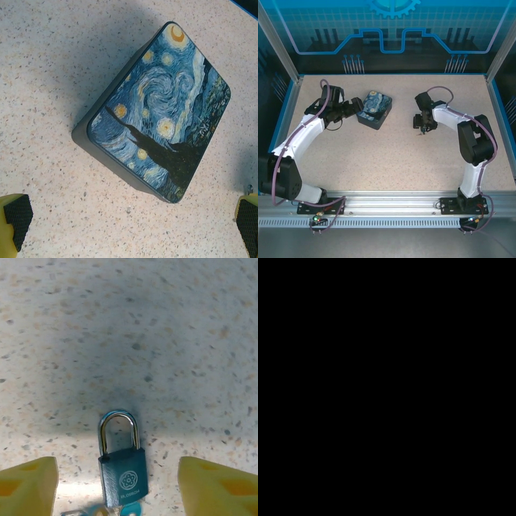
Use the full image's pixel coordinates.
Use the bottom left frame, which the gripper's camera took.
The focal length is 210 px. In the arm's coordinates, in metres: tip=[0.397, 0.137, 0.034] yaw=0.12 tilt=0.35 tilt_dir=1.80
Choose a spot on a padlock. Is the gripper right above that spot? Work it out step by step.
Padlock: at (123, 472)
Spot straight below the gripper: (118, 452)
Error right in the picture ≈ 0.003 m
Error up in the picture ≈ -0.009 m
Picture right, in the arm's axes = (cos(yaw), sin(yaw)) = (cos(0.12), sin(0.12)) = (0.993, 0.120)
Picture up, in the arm's axes = (-sin(yaw), cos(yaw)) = (-0.120, 0.993)
Move = error right × picture right + error up × picture up = 0.003 × (0.993, 0.120) + (-0.009) × (-0.120, 0.993) = (0.004, -0.009) m
Target = tip + move = (0.397, 0.137) + (0.004, -0.009) = (0.401, 0.128) m
Length of the move = √(0.004² + (-0.009)²) = 0.010 m
Lined up (within 0.02 m)? 0.010 < 0.02, so yes
